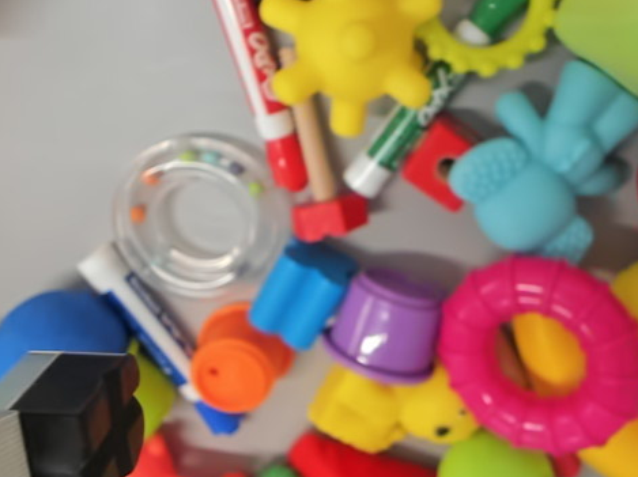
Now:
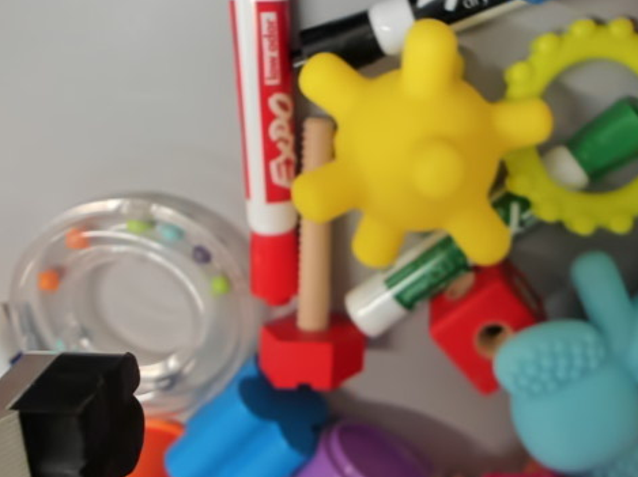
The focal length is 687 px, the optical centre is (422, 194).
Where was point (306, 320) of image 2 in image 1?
[318, 192]
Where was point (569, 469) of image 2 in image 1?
[524, 247]
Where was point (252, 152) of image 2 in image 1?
[248, 81]
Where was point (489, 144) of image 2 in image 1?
[398, 23]
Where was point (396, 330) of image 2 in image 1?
[387, 191]
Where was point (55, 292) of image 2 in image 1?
[144, 222]
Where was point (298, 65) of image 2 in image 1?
[259, 6]
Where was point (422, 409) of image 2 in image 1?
[425, 248]
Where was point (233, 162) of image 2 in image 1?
[239, 95]
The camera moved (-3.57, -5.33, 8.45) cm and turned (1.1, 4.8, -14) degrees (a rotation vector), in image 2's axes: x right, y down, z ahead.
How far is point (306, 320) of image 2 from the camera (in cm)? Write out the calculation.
In image 1: (318, 192)
Lens distortion: small
Without the rotation = (318, 192) rotated by (-1.1, -4.8, 14) degrees = (261, 173)
Parallax in y = 173 - 320 = -147 px
Pixels from centre = 173 - 194 = -21 px
Depth = (focal length * move down - pixels from centre * move ahead) / parallax = (687 * (-5.33) - (-21) * 8.45) / (-147) = (-3661.71 - (-177.45)) / (-147) = -3484.26 / (-147) = 23.7 cm
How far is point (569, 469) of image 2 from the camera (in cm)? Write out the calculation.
In image 1: (524, 247)
Lens distortion: small
Without the rotation = (524, 247) rotated by (-1.1, -4.8, 14) degrees = (449, 276)
Parallax in y = 276 - 469 = -193 px
Pixels from centre = 276 - 194 = 82 px
Depth = (focal length * move down - pixels from centre * move ahead) / parallax = (687 * (-5.33) - 82 * 8.45) / (-193) = (-3661.71 - 692.9) / (-193) = -4354.61 / (-193) = 22.6 cm
